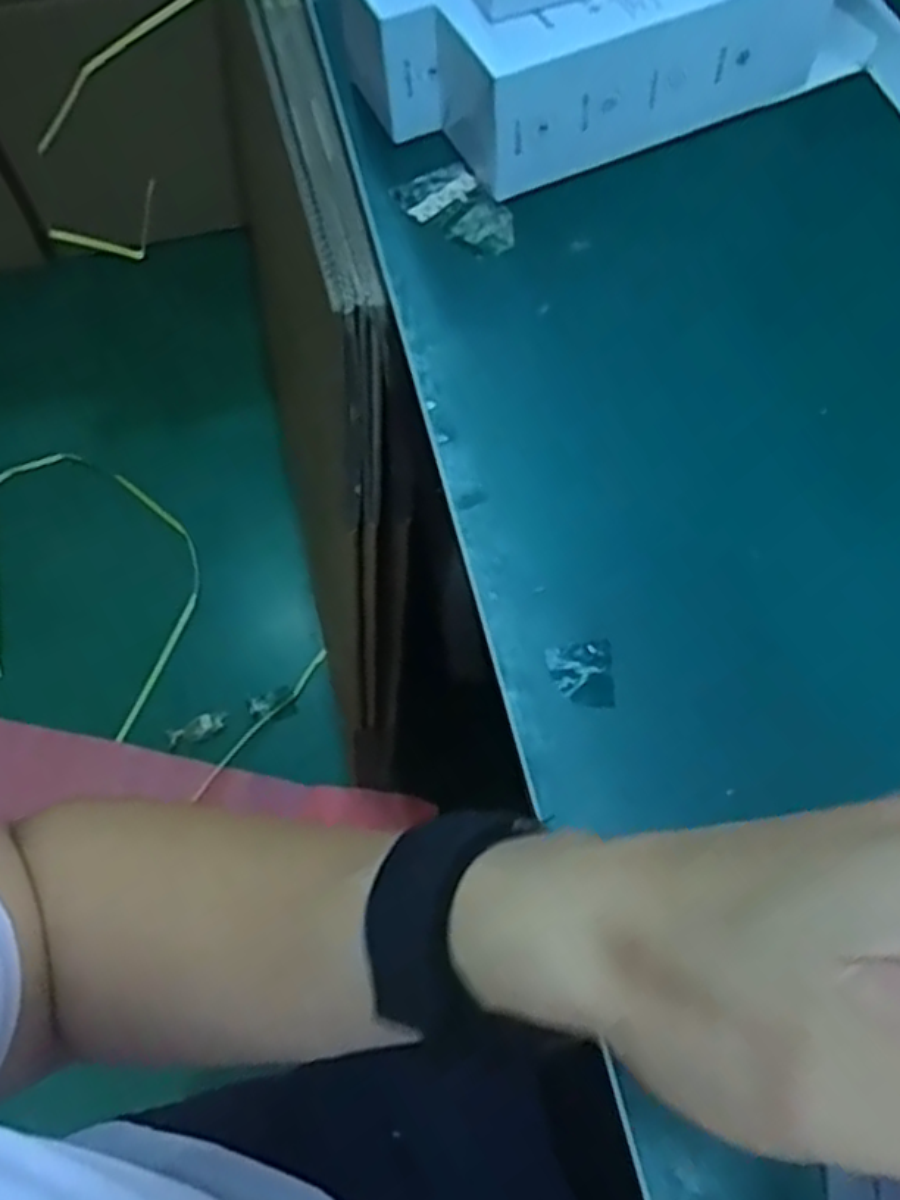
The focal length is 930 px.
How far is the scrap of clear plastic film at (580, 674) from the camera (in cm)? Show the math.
Edge pixels: (546, 663), (612, 663)
Actual size ≈ 2.6 cm
Apparent size = 612 - 546 = 66 px
Distance from the camera = focal length * actual size / apparent size = 930 * 2.6 / 66 = 36.6 cm
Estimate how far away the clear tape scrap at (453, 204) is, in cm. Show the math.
Edge pixels: (420, 175), (502, 254)
Actual size ≈ 6.0 cm
Apparent size = sqrt((502 - 420)^2 + (254 - 175)^2) = 114 px
Distance from the camera = focal length * actual size / apparent size = 930 * 6.0 / 114 = 48.9 cm
